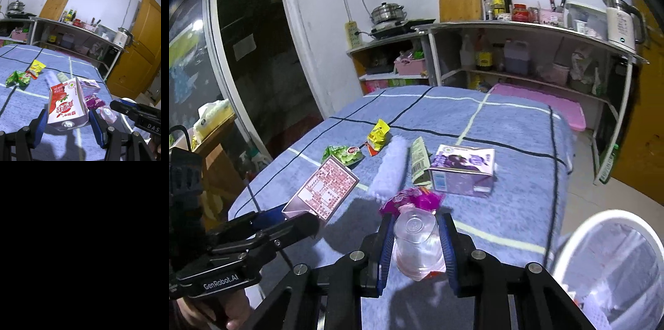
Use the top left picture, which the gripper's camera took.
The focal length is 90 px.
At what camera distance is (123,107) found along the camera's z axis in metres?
0.142

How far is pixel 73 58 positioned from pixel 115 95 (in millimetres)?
1207

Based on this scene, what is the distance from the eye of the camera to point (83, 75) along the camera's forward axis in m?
0.399

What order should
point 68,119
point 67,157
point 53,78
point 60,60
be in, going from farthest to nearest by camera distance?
1. point 60,60
2. point 53,78
3. point 67,157
4. point 68,119

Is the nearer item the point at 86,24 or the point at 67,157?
the point at 67,157

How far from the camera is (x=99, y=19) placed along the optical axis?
3.745ft

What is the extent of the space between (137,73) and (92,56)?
2.602 ft

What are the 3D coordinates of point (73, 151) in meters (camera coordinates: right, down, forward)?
(-0.008, 0.129, 0.128)

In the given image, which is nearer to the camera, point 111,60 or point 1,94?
point 1,94

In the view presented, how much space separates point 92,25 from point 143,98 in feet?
7.383

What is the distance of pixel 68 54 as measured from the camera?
4.034ft

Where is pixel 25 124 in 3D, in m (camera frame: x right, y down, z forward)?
(-0.103, 0.082, 0.132)

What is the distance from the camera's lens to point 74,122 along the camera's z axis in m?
0.098

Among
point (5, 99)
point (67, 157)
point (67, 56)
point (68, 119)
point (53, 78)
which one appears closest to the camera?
point (68, 119)

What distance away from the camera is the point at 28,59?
331 millimetres

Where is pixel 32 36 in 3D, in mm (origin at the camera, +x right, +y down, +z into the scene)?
(-507, -507, 820)

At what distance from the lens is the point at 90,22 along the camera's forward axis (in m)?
1.153

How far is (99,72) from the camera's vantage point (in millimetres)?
1442

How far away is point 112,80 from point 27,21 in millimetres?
1368

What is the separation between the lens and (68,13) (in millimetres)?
1036

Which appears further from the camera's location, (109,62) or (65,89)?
(109,62)

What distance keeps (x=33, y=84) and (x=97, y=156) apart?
0.799 ft

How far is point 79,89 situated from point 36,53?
387 millimetres
